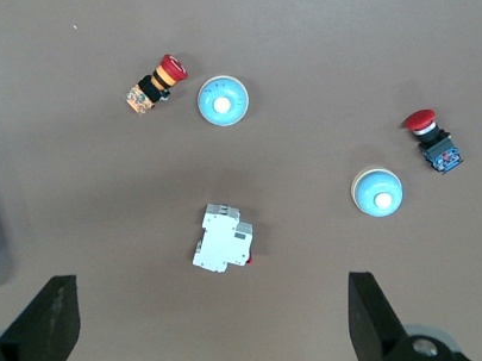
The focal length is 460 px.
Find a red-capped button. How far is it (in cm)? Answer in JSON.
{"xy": [421, 118], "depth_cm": 56.4}
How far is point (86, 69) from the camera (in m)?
0.59
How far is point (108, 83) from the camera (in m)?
0.59
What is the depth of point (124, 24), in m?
0.58
